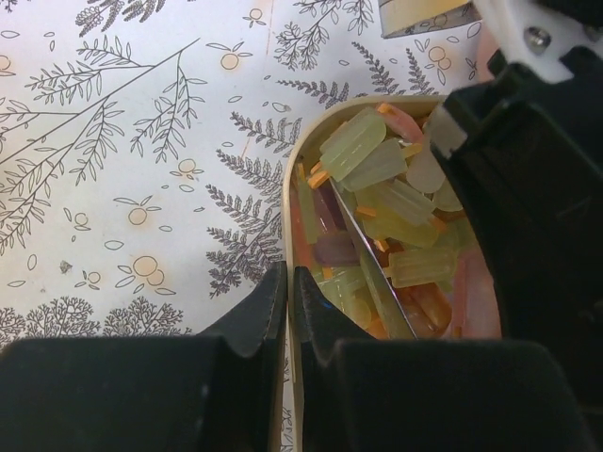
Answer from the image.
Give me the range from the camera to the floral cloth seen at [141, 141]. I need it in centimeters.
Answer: 18 cm
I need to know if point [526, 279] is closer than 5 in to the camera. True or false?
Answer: True
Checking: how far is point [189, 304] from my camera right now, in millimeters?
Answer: 178 mm
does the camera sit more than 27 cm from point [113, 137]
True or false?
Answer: False
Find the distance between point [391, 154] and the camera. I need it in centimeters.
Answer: 15 cm
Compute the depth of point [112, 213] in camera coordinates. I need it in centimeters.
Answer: 18 cm
